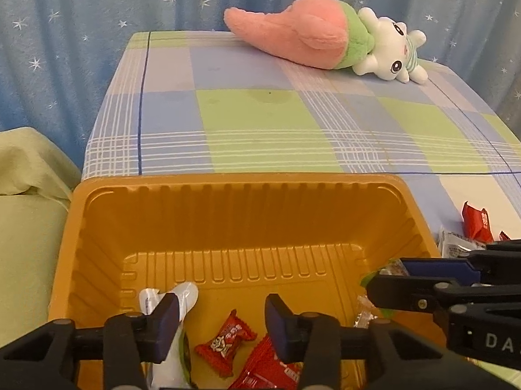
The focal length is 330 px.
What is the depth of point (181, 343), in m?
0.201
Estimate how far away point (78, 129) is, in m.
0.799
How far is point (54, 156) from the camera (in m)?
0.710
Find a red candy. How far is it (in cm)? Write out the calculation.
Position in the image: (227, 341)
Endpoints: (209, 365), (248, 326)
Size in the image = sqrt((248 - 209)**2 + (365 - 326)**2) = 55 px
True size ~ 3.8 cm
Distance = focal length * true size / size in the image = 330 * 3.8 / 55 = 22.8 cm
